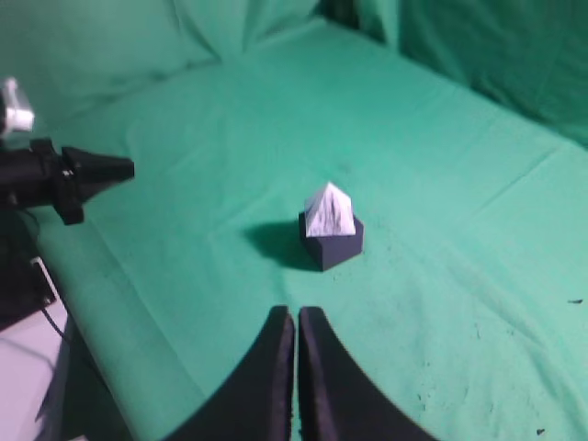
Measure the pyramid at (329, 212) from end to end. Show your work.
True span ≈ 6.3 cm
Opposite edges: (328, 183), (330, 235)
Span in the image = √((330 - 328)² + (235 - 183)²) = 52 px
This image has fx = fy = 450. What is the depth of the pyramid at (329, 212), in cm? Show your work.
Depth = focal length · true span / span in the image = 450 · 6.3 / 52 = 54.5 cm
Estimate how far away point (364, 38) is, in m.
0.965
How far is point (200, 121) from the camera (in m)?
0.808
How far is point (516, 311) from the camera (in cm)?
52.8
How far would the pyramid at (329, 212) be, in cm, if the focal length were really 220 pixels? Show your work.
Depth = focal length · true span / span in the image = 220 · 6.3 / 52 = 26.7 cm
